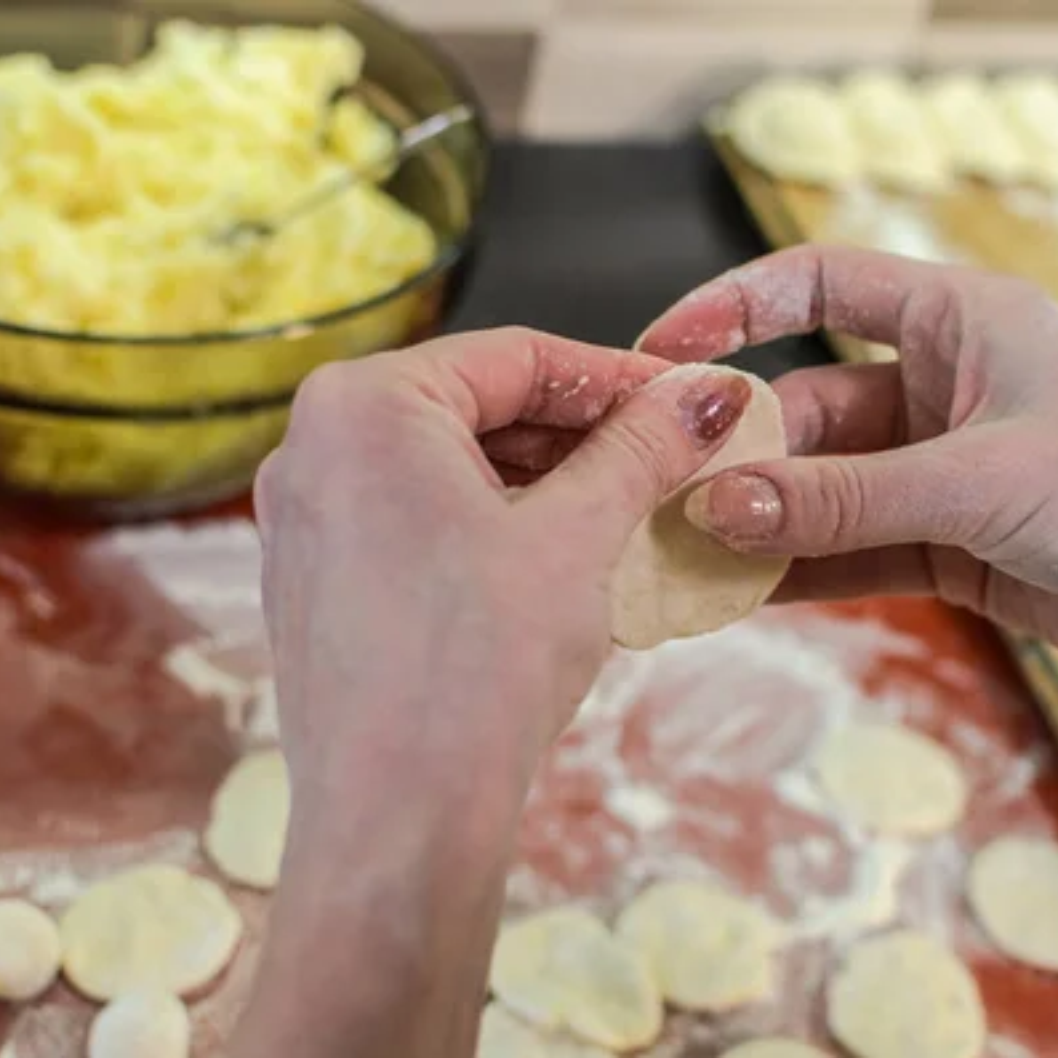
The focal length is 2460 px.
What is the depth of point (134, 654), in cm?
63.3
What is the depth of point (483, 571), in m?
0.439
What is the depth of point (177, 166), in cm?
67.0
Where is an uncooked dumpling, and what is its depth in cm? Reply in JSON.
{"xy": [691, 558], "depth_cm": 53.7}
